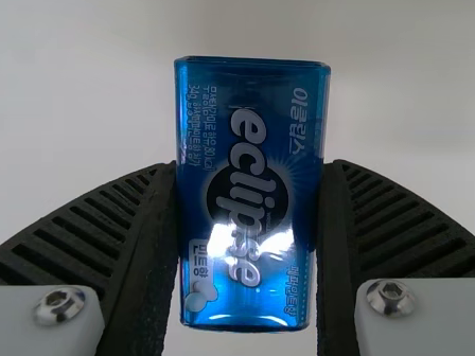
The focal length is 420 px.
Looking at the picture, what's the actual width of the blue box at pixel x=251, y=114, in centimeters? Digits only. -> 3.5
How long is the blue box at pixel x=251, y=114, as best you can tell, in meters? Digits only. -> 0.071
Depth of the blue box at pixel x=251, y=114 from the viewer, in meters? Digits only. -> 0.101
